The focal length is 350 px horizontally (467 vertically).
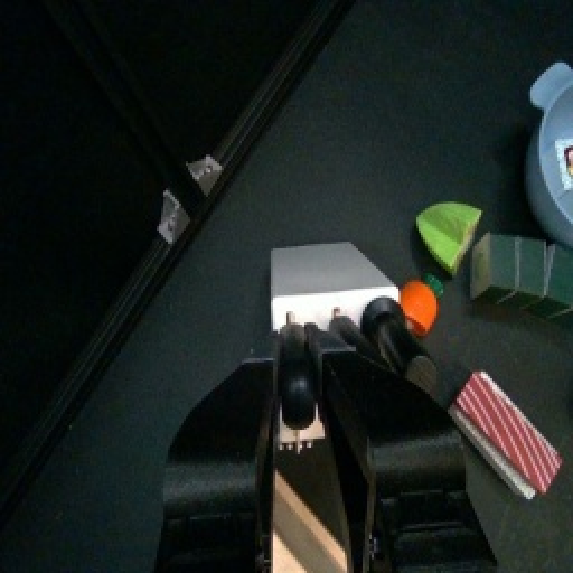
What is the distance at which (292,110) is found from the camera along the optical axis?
38.1 cm

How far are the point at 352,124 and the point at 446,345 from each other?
19.2cm

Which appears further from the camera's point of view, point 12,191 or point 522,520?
point 522,520

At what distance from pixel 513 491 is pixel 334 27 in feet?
1.264

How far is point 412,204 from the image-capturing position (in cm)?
34.5

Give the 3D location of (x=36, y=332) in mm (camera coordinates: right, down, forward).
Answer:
(-204, 26, 282)

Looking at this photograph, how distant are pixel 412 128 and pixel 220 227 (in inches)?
8.38

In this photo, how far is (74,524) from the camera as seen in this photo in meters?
0.331

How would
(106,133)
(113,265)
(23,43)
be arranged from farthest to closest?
(113,265), (106,133), (23,43)

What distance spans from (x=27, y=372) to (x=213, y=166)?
21.3 centimetres

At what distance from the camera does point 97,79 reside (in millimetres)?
214

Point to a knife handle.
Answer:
(294,386)

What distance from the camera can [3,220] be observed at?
220 millimetres

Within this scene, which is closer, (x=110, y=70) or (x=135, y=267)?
(x=110, y=70)

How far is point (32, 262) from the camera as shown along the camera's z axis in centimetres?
24.9

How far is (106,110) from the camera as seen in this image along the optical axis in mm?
240

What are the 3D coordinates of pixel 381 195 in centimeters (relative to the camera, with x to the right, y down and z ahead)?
(9.4, -7.0, 35.1)

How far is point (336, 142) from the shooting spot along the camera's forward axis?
14.44 inches
